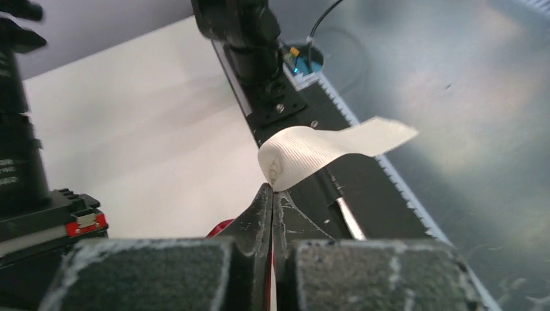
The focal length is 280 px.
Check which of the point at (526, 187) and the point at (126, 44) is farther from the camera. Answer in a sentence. Ranking the point at (526, 187) and the point at (126, 44) by depth, the farther comes out as the point at (126, 44).
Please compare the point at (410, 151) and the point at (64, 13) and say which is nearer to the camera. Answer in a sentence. Comparing the point at (410, 151) with the point at (64, 13), the nearer to the camera is the point at (410, 151).
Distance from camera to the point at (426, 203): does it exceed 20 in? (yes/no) No.
